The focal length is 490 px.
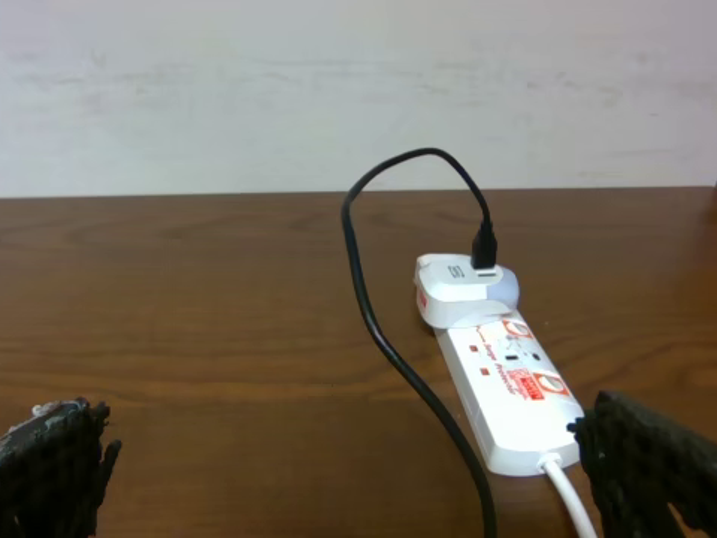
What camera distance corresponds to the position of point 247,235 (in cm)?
51.4

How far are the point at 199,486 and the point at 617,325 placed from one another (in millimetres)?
341

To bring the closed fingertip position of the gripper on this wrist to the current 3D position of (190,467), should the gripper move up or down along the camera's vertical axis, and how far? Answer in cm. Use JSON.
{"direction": "down", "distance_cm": 8.0}

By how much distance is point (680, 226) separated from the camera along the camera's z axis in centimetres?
56.9

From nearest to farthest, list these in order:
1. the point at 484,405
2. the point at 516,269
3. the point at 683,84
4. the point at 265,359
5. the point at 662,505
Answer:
the point at 662,505 → the point at 484,405 → the point at 265,359 → the point at 516,269 → the point at 683,84

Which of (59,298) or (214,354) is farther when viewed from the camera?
(59,298)

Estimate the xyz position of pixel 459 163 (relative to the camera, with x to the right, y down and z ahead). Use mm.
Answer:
(127, -134, 622)

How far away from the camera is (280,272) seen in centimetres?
45.4

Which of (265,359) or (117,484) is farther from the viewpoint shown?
(265,359)

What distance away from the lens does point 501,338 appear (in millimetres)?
346

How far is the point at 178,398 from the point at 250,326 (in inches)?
3.35

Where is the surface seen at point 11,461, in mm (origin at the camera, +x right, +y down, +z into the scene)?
(-51, 28, 67)

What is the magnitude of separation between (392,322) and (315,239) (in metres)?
0.155

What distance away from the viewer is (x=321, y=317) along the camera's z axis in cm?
39.7

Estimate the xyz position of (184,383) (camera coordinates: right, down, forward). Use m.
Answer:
(-0.121, 0.079, 0.330)

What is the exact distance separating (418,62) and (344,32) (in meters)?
0.091

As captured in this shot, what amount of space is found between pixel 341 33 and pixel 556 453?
0.460 meters

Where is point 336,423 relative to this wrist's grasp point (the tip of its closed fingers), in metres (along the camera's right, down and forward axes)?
(-0.008, 0.063, 0.210)

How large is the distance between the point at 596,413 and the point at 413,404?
0.238 m

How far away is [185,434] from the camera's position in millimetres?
294

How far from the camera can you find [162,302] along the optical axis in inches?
16.13

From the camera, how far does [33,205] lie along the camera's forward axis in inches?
22.49

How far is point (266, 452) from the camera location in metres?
0.285

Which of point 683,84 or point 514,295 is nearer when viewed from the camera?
point 514,295

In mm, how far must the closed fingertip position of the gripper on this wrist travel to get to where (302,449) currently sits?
208

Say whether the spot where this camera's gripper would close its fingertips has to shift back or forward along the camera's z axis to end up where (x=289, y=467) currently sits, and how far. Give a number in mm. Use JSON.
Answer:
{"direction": "forward", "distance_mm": 183}

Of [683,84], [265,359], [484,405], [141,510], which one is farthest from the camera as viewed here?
[683,84]
